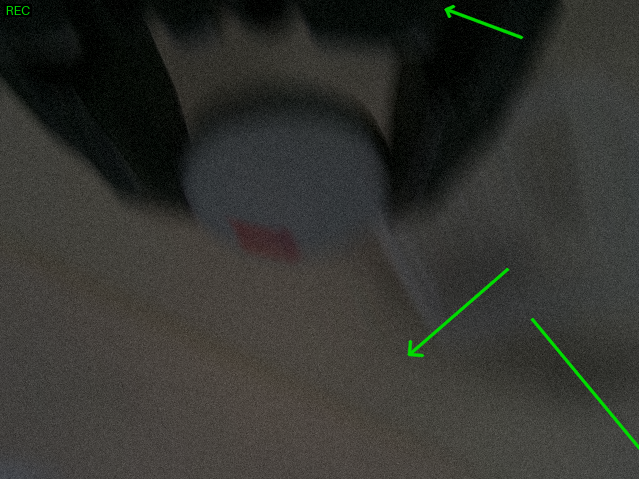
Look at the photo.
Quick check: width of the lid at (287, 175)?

1.8 inches

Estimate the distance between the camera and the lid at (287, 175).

3.3 inches

